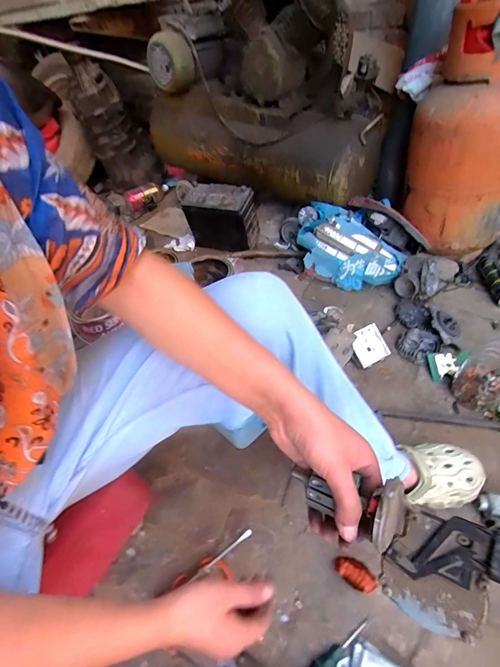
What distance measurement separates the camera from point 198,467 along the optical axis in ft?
2.271

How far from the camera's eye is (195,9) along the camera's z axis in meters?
1.279

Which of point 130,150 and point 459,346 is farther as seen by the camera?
point 130,150

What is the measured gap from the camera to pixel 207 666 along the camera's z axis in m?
0.487

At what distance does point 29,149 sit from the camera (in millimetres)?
224

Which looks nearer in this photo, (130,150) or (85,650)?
(85,650)

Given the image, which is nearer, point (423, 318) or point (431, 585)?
point (431, 585)

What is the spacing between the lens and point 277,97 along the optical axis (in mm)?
1078

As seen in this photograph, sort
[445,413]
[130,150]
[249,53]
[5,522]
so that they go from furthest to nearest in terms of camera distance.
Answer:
[130,150]
[249,53]
[445,413]
[5,522]

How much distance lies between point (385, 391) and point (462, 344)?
24.9cm

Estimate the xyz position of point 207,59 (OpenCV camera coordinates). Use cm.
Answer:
(-18.0, -115.3, 136.9)

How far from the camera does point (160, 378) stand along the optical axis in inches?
15.20

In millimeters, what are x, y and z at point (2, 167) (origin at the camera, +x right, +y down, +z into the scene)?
(-160, -107, 211)

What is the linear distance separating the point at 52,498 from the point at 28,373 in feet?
0.571

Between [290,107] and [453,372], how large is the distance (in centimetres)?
96.5

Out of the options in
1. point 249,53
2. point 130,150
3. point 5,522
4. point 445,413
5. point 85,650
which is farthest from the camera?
point 130,150

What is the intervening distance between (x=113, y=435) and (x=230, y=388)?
0.548 ft

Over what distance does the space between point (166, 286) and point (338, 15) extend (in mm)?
1243

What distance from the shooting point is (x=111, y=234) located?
29.5 centimetres

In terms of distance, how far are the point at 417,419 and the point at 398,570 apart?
52.3 centimetres

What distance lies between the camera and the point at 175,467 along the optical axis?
2.270 feet

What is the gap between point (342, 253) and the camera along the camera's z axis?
1.004 meters

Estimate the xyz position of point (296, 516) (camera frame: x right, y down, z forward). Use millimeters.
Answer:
(88, 343, 610)
